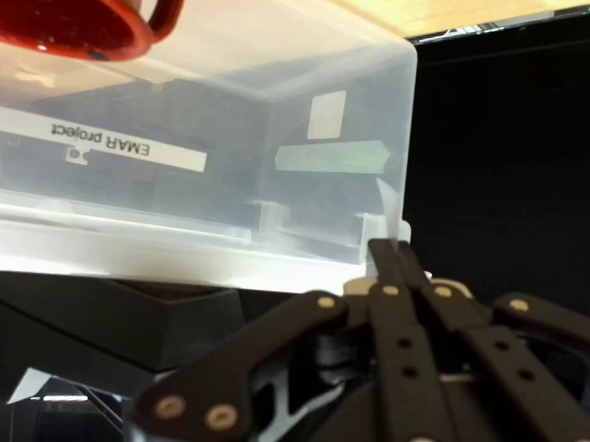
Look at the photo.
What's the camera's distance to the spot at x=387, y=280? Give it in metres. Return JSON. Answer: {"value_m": 0.134}
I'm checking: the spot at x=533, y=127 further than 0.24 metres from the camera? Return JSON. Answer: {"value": true}
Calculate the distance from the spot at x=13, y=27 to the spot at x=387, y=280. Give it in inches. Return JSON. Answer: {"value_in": 6.1}
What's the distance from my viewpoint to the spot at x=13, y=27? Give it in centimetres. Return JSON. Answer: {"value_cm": 16.0}
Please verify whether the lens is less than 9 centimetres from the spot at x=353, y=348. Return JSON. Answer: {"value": false}
